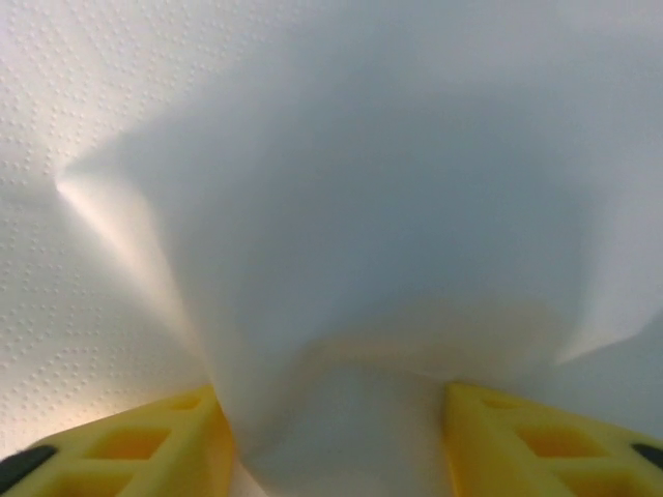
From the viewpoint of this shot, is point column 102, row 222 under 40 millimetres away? no
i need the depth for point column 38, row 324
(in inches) 3.0 inches
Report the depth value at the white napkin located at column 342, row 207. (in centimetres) 7.7 centimetres
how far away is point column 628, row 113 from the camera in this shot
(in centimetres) 7.5 centimetres
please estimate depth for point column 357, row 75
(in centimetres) 7.6 centimetres
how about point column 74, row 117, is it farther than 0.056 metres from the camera yes
